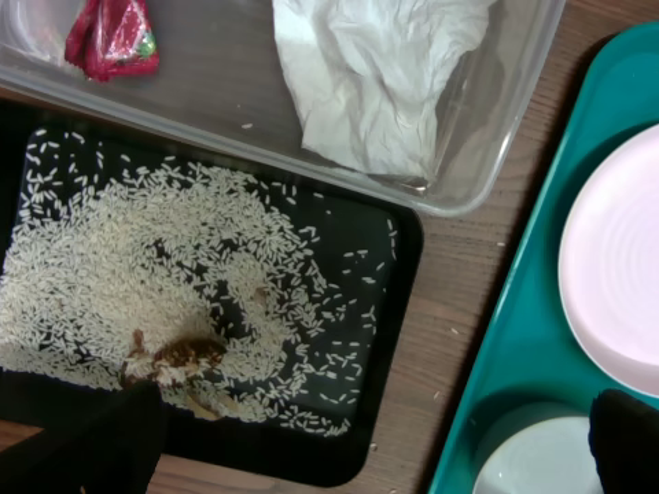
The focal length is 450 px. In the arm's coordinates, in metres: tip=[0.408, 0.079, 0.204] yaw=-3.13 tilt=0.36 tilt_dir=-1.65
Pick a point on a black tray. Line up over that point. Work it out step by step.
Black tray: at (26, 398)
Where the gripper would land: (367, 268)
Gap right in the image ≈ -0.232 m
Gap up in the image ≈ -0.092 m
Image right, in the arm's axes = (cos(yaw), sin(yaw)) = (cos(-3.13), sin(-3.13)) = (-1.000, -0.012)
Image up, in the arm's axes = (-sin(yaw), cos(yaw)) = (0.012, -1.000)
Move = gap right × image right + gap up × image up = -0.232 × (-1.000, -0.012) + (-0.092) × (0.012, -1.000) = (0.231, 0.095) m
Goal = tip + move = (0.408, 0.079) + (0.231, 0.095) = (0.639, 0.174) m
Distance to move = √(0.231² + 0.095²) = 0.250 m
Lined up already (within 0.02 m)? 0.250 ≥ 0.02, so no
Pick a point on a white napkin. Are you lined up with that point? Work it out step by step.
White napkin: at (371, 52)
Where the gripper would land: (367, 268)
Gap right in the image ≈ 0.001 m
Gap up in the image ≈ 0.130 m
Image right, in the arm's axes = (cos(yaw), sin(yaw)) = (cos(-3.13), sin(-3.13)) = (-1.000, -0.012)
Image up, in the arm's axes = (-sin(yaw), cos(yaw)) = (0.012, -1.000)
Move = gap right × image right + gap up × image up = 0.001 × (-1.000, -0.012) + 0.130 × (0.012, -1.000) = (0.001, -0.130) m
Goal = tip + move = (0.408, 0.079) + (0.001, -0.130) = (0.409, -0.051) m
Distance to move = √(0.001² + (-0.130)²) = 0.130 m
Lined up (within 0.02 m)? 0.130 ≥ 0.02, so no
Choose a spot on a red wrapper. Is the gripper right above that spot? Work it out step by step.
Red wrapper: at (111, 41)
Where the gripper would land: (367, 268)
Gap right in the image ≈ -0.150 m
Gap up in the image ≈ 0.136 m
Image right, in the arm's axes = (cos(yaw), sin(yaw)) = (cos(-3.13), sin(-3.13)) = (-1.000, -0.012)
Image up, in the arm's axes = (-sin(yaw), cos(yaw)) = (0.012, -1.000)
Move = gap right × image right + gap up × image up = -0.150 × (-1.000, -0.012) + 0.136 × (0.012, -1.000) = (0.152, -0.134) m
Goal = tip + move = (0.408, 0.079) + (0.152, -0.134) = (0.560, -0.055) m
Distance to move = √(0.152² + (-0.134)²) = 0.203 m
Lined up (within 0.02 m)? 0.203 ≥ 0.02, so no
